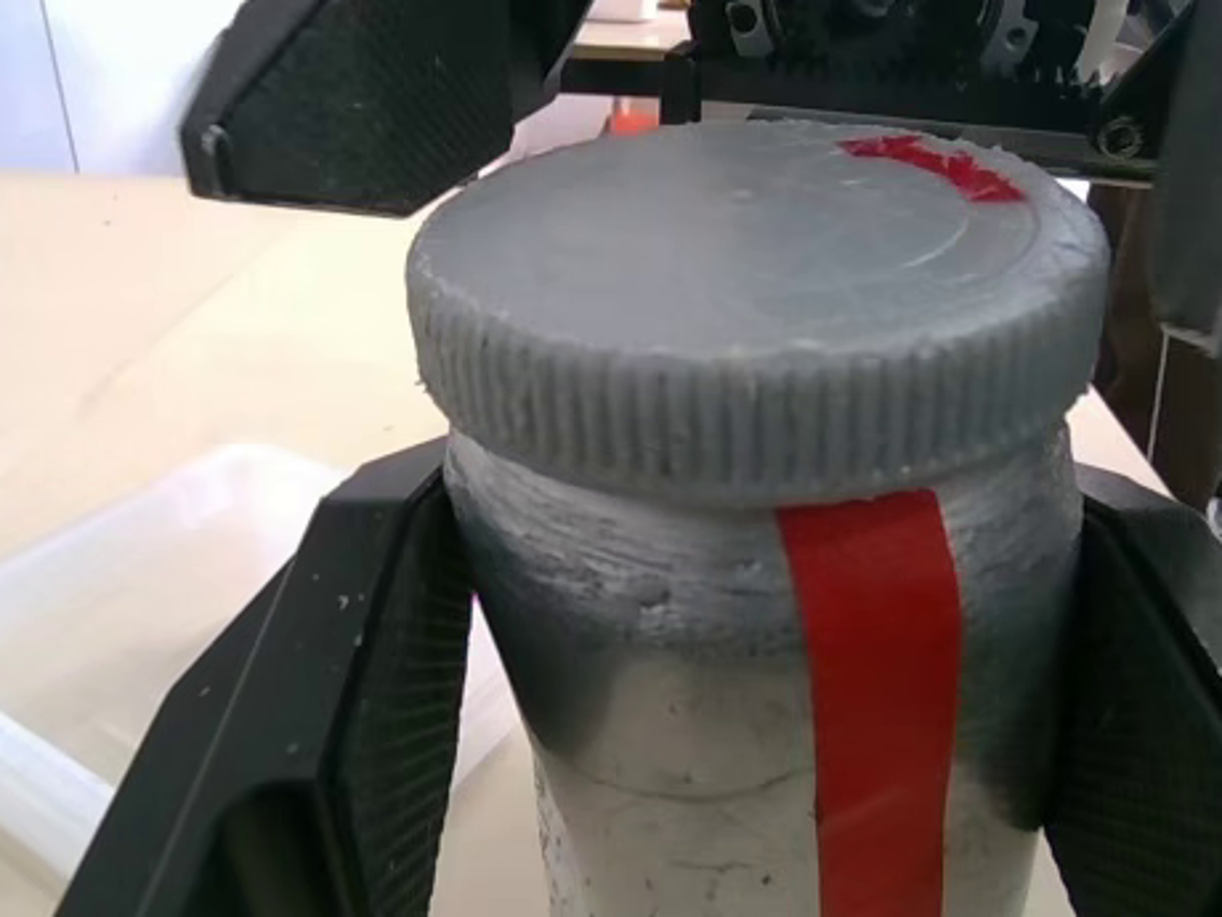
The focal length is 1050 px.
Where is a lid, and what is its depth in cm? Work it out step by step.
Position in the image: (715, 309)
Edge pixels: (410, 313), (1101, 313)
Apparent size = 1101 - 410 = 691 px
Real size ≈ 4.6 cm
Depth = focal length * real size / apparent size = 1050 * 4.6 / 691 = 7.0 cm
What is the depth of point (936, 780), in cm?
7.2
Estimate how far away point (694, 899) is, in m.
0.078
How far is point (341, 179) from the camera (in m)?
0.087
